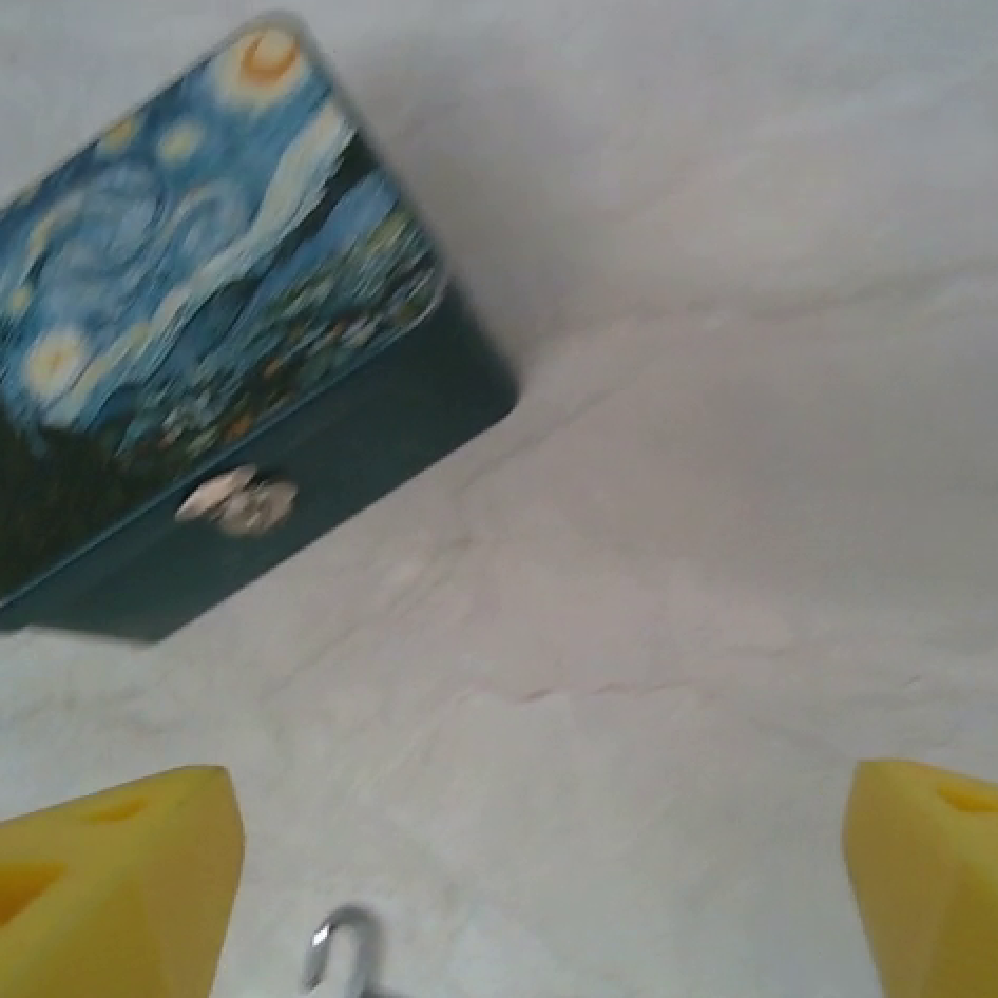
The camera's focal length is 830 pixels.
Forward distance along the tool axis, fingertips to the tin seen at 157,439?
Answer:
5.5 in
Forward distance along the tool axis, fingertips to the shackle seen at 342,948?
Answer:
3.7 in
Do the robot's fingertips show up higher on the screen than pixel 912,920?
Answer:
yes
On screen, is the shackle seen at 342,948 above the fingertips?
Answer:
no
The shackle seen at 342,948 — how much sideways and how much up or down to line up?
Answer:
2.2 in to the left; 6.3 in down
